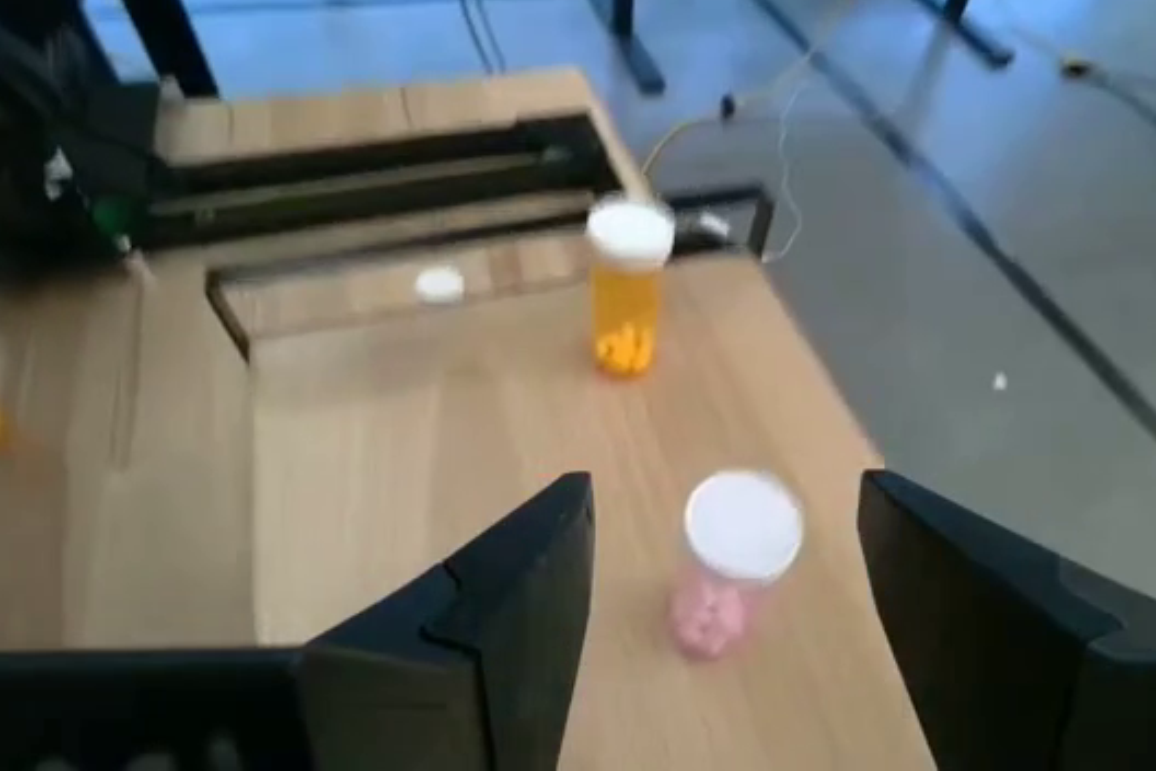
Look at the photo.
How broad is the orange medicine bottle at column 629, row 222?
Roughly 2.1 centimetres

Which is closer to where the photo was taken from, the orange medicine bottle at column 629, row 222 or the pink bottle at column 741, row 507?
The pink bottle

